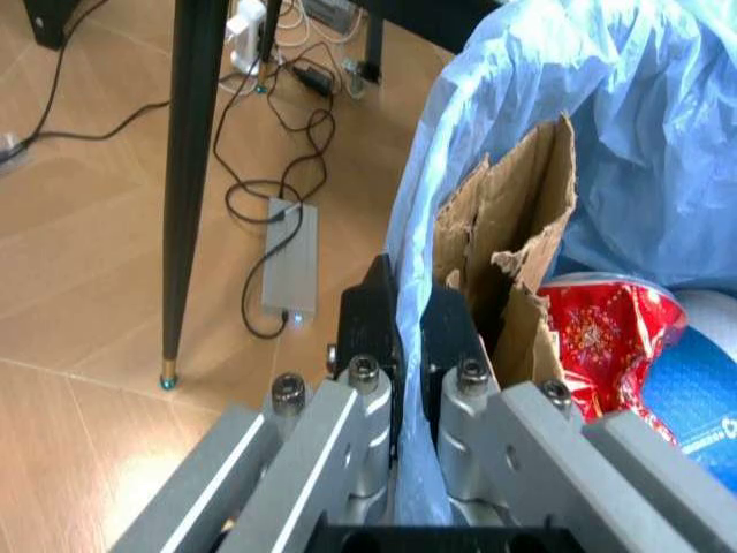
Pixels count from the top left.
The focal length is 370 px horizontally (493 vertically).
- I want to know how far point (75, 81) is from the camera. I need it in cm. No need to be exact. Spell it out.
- one hundred two centimetres
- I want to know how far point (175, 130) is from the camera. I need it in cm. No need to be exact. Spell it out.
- forty-three centimetres
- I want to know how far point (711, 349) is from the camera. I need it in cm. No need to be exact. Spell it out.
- fifteen centimetres
